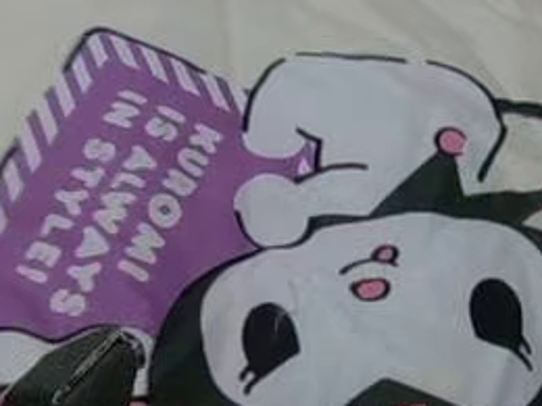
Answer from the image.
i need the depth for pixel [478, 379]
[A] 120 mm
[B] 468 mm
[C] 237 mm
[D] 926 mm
[C] 237 mm
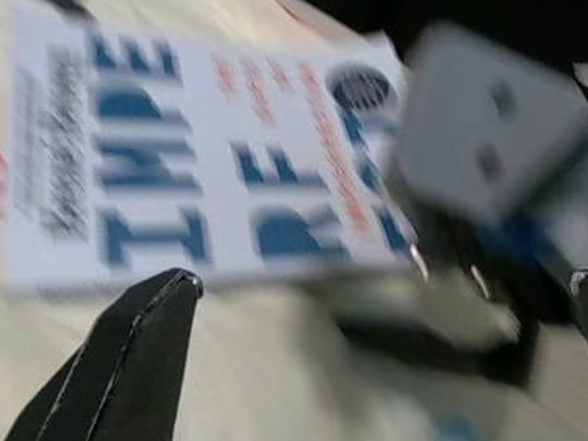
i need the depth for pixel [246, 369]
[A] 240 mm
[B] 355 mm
[A] 240 mm
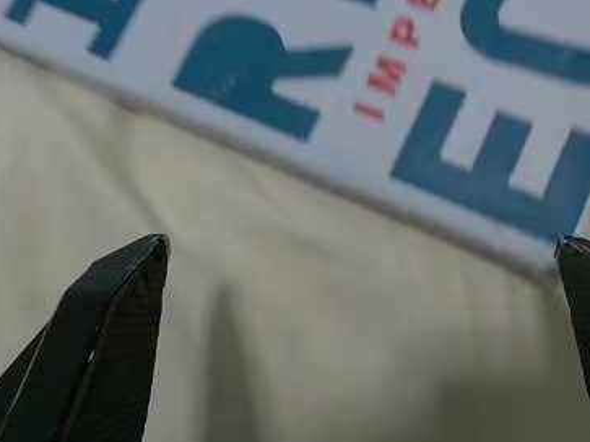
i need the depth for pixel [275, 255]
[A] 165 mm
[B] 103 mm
[A] 165 mm
